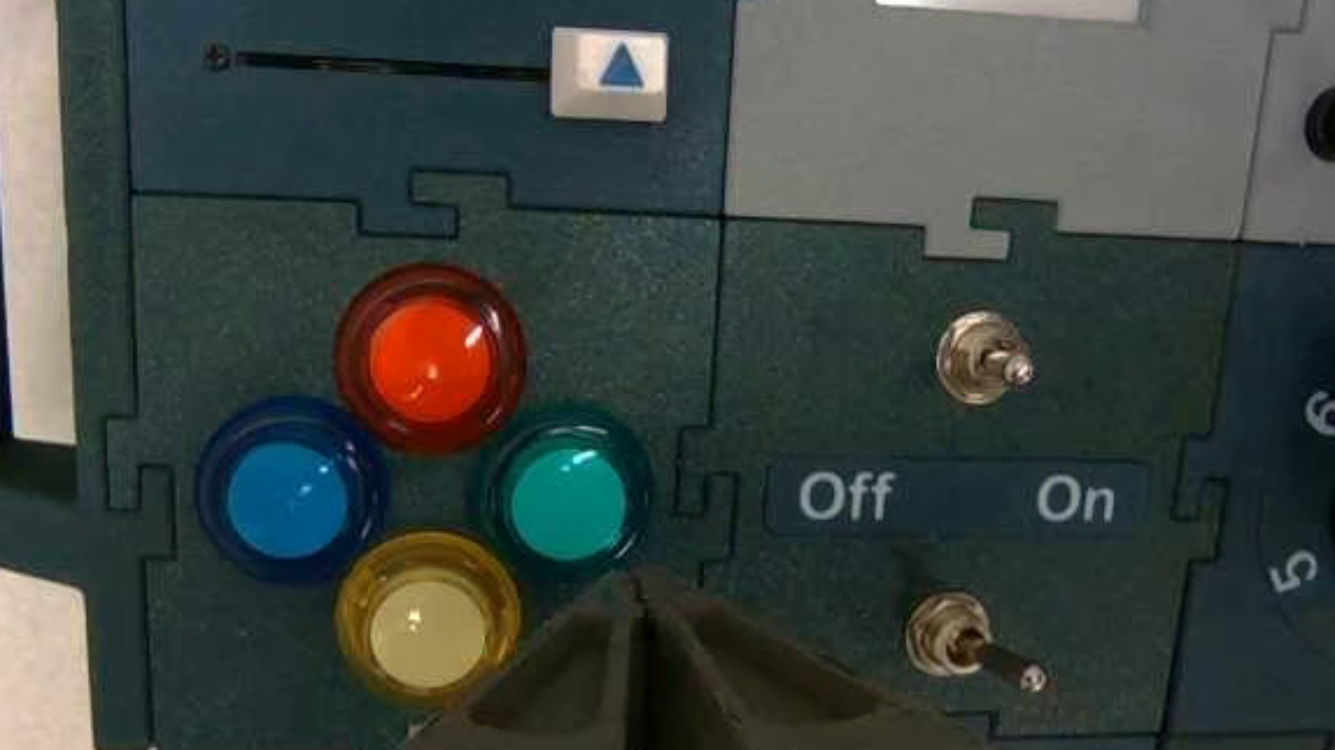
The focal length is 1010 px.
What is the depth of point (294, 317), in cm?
17.0
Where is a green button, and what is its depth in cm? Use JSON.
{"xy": [564, 504], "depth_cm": 17.2}
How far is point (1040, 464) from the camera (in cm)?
19.0
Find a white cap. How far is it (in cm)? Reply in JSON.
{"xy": [609, 75], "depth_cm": 15.5}
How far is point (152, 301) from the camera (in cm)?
16.7
